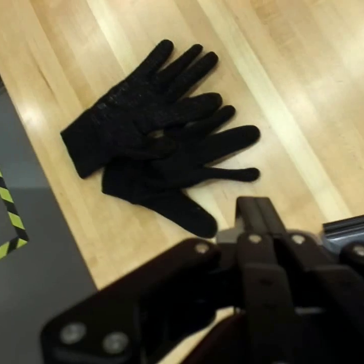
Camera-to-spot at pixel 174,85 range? Its depth is about 45.8 cm.
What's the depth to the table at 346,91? It's 41.7 cm away.
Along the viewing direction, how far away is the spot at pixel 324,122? Somewhere near 42.4 cm.
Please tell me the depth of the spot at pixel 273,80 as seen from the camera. Depth: 44.1 cm.
